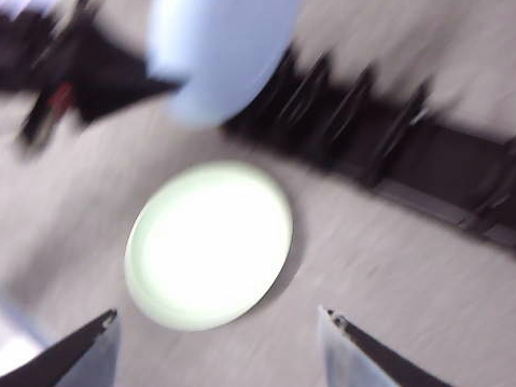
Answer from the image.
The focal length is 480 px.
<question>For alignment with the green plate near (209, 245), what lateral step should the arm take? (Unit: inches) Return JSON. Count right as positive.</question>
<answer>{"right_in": -0.8}</answer>
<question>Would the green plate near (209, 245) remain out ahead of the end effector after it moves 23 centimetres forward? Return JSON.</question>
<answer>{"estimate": true}</answer>
